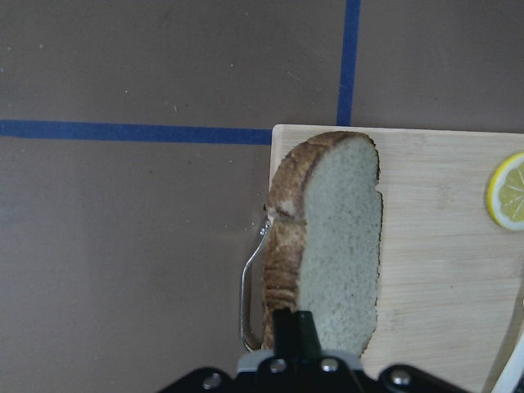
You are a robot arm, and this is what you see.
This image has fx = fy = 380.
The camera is 239mm above the table.
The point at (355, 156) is 76mm above the table.
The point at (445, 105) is 0mm above the table.
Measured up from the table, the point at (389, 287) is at 17mm.
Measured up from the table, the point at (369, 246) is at 67mm.
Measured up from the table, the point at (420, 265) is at 16mm.
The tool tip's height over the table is 102mm.
